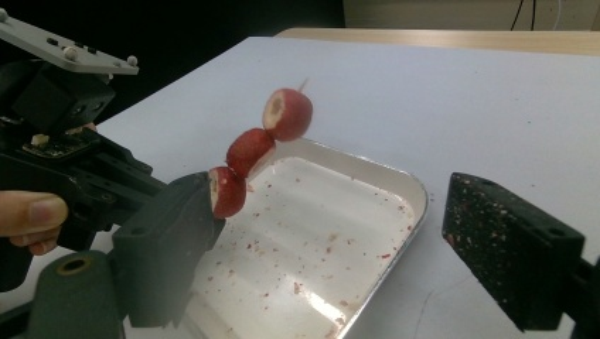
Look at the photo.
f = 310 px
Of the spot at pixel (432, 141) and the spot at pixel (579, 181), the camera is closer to the spot at pixel (579, 181).
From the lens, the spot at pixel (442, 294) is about 0.156 metres away.
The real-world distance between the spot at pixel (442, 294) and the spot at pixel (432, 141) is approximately 0.127 metres.
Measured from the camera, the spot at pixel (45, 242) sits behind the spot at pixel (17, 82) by 0.025 metres.
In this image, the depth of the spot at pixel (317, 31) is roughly 0.603 metres.
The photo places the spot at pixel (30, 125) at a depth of 0.160 metres.
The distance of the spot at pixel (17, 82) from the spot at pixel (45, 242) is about 0.087 metres.
